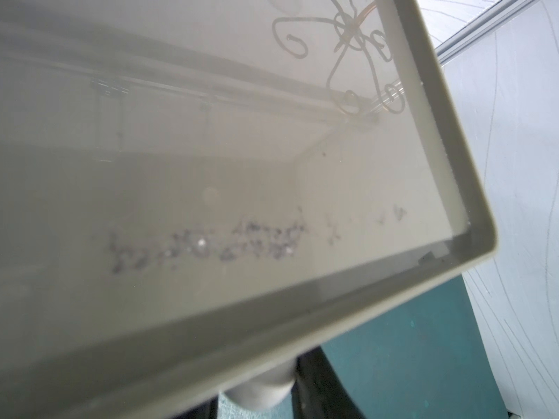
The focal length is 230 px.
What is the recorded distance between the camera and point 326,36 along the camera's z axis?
8.8cm

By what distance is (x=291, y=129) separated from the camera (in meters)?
0.069

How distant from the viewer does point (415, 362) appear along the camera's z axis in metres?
0.380

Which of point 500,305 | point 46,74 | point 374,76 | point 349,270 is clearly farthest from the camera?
point 500,305

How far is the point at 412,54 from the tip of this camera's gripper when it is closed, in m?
0.138

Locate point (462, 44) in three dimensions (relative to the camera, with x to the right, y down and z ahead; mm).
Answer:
(398, -341, 550)

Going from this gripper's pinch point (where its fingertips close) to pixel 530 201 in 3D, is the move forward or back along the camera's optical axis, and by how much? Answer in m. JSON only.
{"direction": "forward", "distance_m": 0.386}

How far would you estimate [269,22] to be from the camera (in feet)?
0.244

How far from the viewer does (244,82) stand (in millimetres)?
64

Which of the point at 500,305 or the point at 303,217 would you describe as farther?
the point at 500,305

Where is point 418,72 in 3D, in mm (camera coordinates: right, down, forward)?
(64, -60, 114)

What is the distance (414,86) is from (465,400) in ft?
1.733

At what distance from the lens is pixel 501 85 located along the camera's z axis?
50.8 centimetres

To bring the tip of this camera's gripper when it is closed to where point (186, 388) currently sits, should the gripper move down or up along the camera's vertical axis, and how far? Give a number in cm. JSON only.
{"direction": "up", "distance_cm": 2.0}

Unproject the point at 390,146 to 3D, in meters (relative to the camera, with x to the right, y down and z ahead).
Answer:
(0.041, -0.022, 0.092)

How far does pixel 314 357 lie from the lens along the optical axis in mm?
74

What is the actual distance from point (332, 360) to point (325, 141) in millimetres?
300

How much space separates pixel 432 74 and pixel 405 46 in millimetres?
18

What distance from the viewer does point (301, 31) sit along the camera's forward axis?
0.082 meters

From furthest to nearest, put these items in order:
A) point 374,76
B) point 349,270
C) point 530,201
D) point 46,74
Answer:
1. point 530,201
2. point 374,76
3. point 349,270
4. point 46,74

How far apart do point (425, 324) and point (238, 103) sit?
1.558 feet

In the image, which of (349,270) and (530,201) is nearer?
(349,270)

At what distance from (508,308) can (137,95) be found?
0.697 m

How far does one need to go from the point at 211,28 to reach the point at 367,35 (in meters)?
0.071

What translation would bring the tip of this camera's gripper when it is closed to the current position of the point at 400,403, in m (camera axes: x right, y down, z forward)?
(0.174, 0.201, 0.249)

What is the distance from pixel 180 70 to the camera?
0.179 feet

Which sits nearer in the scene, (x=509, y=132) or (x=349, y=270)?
(x=349, y=270)
